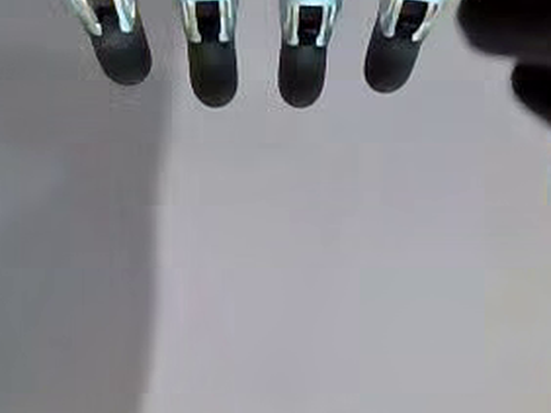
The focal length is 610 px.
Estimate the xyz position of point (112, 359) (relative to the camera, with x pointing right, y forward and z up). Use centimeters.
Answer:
(-19.1, 69.3, -18.0)

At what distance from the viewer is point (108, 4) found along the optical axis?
16.0 centimetres

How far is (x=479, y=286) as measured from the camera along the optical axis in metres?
0.81

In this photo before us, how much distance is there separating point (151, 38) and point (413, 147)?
331 millimetres

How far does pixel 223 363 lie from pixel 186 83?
0.33 meters

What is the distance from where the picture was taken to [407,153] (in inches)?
29.88

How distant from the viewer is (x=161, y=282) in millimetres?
698

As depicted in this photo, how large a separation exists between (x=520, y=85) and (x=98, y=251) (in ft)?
2.03

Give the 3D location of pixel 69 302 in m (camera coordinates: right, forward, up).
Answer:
(-0.234, 0.676, -0.110)

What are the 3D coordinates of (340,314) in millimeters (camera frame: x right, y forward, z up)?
(84, 764, -138)

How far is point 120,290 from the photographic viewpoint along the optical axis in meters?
0.69

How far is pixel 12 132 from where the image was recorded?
646 millimetres

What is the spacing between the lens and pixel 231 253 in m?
0.72

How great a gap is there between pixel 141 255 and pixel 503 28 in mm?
630

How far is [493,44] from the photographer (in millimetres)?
97

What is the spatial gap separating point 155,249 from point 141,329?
0.319 feet

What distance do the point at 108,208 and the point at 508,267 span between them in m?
0.52

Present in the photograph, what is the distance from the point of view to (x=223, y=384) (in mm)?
732
